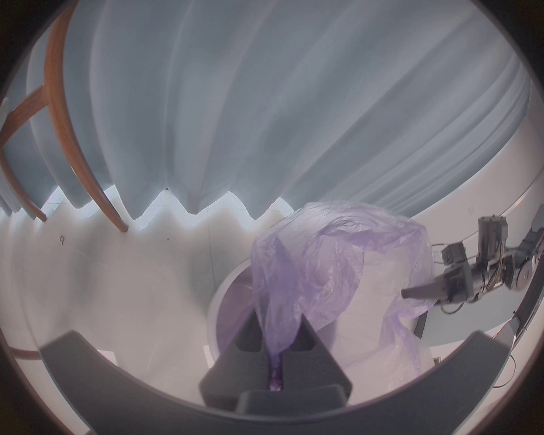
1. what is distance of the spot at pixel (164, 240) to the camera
0.360 meters
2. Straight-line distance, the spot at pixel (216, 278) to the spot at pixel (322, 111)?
0.485 meters
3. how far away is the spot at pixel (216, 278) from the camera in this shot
0.389 meters
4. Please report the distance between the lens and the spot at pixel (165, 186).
0.384 meters
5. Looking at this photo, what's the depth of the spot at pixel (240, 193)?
0.497 meters
